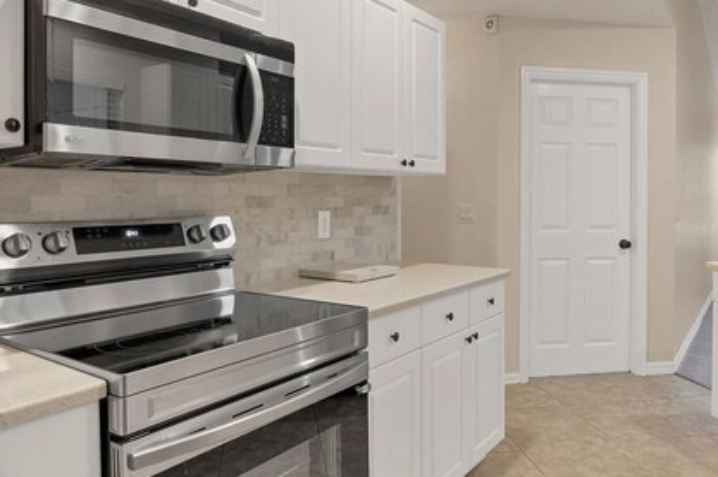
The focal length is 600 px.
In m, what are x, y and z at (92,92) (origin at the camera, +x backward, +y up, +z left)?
(-1.39, 0.34, 0.62)

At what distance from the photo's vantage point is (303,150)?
83.4 inches

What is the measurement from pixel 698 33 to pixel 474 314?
3576 millimetres

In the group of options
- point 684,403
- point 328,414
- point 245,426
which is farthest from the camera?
point 684,403

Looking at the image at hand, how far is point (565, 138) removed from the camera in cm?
408

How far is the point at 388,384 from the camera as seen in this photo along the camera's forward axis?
1995mm

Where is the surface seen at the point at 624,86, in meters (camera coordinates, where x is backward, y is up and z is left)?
(-4.08, 1.06, -1.86)

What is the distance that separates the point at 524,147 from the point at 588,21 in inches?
38.1

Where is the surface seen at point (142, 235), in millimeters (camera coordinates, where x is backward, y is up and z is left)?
(-1847, 13, 662)

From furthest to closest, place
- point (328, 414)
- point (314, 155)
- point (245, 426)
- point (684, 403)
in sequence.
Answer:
point (684, 403)
point (314, 155)
point (328, 414)
point (245, 426)

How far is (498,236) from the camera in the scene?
401 cm

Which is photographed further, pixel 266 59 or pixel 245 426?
pixel 266 59

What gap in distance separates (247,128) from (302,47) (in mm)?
497

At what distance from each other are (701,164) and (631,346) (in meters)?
1.96

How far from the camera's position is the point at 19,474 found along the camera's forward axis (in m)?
1.05

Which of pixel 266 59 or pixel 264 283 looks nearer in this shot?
pixel 266 59

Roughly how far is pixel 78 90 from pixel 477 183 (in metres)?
3.03

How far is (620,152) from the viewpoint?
413 cm

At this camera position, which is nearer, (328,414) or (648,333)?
(328,414)

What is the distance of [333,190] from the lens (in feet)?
9.06

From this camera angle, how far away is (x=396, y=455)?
2065 mm

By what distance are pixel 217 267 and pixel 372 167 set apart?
0.77m

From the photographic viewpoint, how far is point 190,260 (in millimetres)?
1991
